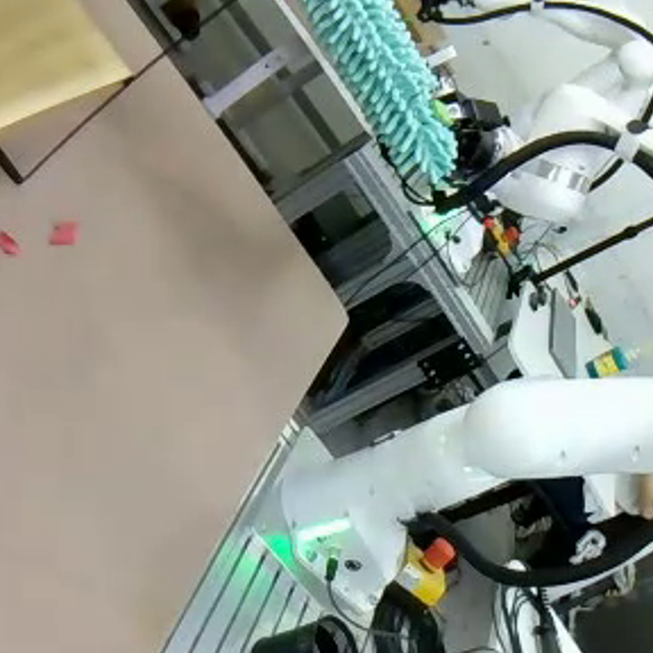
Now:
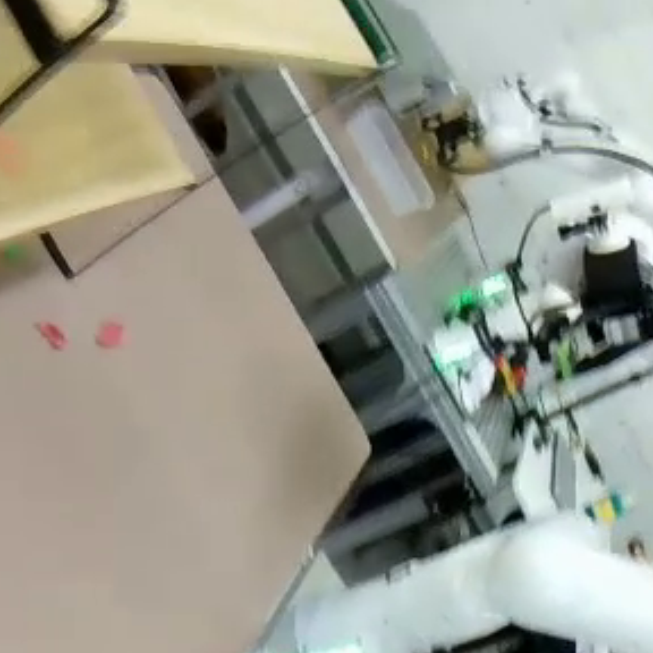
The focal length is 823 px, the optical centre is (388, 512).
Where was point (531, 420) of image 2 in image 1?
[527, 279]
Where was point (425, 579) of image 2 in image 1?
[407, 447]
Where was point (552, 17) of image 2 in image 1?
out of view
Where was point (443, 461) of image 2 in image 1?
[438, 325]
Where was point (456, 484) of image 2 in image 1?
[453, 347]
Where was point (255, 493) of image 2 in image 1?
[226, 373]
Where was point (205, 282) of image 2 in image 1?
[163, 169]
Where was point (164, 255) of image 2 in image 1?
[118, 147]
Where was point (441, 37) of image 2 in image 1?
out of view
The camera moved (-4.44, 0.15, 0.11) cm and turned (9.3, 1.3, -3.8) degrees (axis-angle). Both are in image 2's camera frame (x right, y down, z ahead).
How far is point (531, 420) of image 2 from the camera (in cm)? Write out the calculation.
In image 1: (527, 279)
Lens distortion: too large to triangulate
Depth ≈ 243.3 cm
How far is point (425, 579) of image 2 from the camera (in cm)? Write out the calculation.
In image 1: (407, 447)
Lens distortion: small
Corrected for the turn = (407, 447) rotated by (-9.3, -1.3, 3.8) degrees = (388, 582)
Parallax in x = 388 − 425 = -37 px
Pixels from centre = 388 − 388 = 0 px
Depth = (focal length × move right − pixels from centre × move ahead) / parallax = (823 × (-4.44) − 0 × 0.11) / (-37) = (-3654.12 − 0) / (-37) = -3654.12 / (-37) = 98.8 cm
